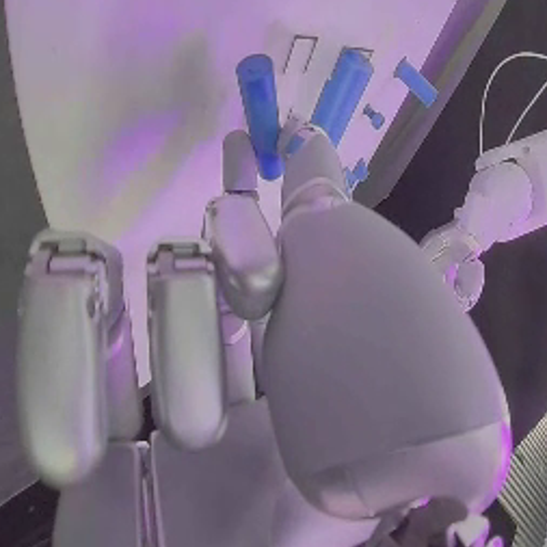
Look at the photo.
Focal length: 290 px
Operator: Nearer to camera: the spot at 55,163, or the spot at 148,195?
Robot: The spot at 55,163.
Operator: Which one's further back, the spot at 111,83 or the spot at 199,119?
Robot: The spot at 199,119.
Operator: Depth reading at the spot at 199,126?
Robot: 0.133 metres.
